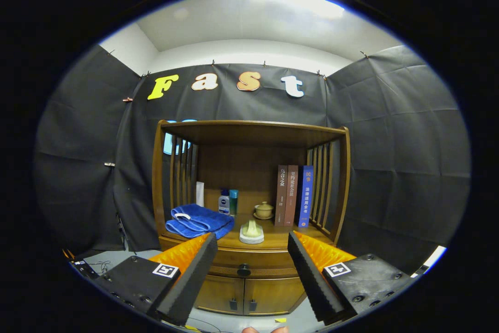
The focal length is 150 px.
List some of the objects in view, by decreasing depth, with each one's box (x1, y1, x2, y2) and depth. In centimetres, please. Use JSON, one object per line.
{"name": "white letter", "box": [281, 76, 304, 98], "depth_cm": 111.8}
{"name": "yellow letter", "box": [237, 72, 261, 91], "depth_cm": 108.7}
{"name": "yellow letter", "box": [191, 73, 218, 91], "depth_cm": 105.6}
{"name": "yellow letter", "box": [147, 74, 179, 100], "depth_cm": 101.5}
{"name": "wooden cabinet", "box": [152, 120, 350, 315], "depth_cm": 72.7}
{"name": "teal tube", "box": [229, 190, 238, 216], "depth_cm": 63.4}
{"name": "brown book", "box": [274, 165, 288, 226], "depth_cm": 56.1}
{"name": "brown book", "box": [283, 165, 299, 226], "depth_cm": 55.8}
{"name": "blue book", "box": [297, 166, 313, 228], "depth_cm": 54.0}
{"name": "blue towel", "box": [165, 204, 234, 239], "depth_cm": 43.6}
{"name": "white brush", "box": [239, 220, 264, 244], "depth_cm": 41.4}

